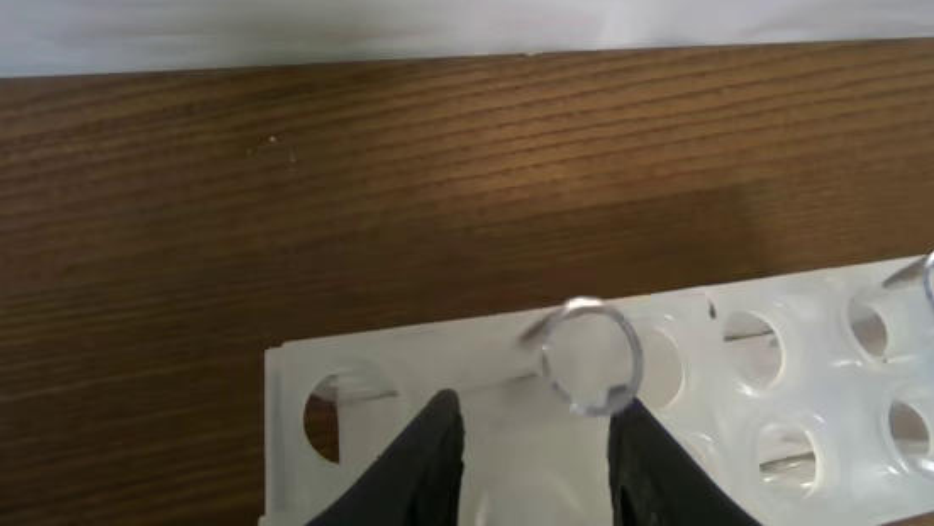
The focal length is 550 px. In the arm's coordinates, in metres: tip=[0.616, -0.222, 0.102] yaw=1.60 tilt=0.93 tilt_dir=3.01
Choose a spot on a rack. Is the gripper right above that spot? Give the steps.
Rack: pixel (746, 409)
Where the gripper would land: (525, 429)
Error right in the image ≈ 0.045 m
Error up in the image ≈ 0.007 m
Image right, in the arm's axes = (cos(yaw), sin(yaw)) = (cos(1.60), sin(1.60)) = (-0.029, 1.000)
Image up, in the arm's axes = (-sin(yaw), cos(yaw)) = (-1.000, -0.029)
Move = error right × image right + error up × image up = 0.045 × (-0.029, 1.000) + 0.007 × (-1.000, -0.029) = (-0.008, 0.045) m
Goal = tip + move = (0.616, -0.222) + (-0.008, 0.045) = (0.608, -0.177) m
Distance to move = √((-0.008)² + 0.045²) = 0.046 m
Lined up (within 0.02 m)? 0.046 ≥ 0.02, so no
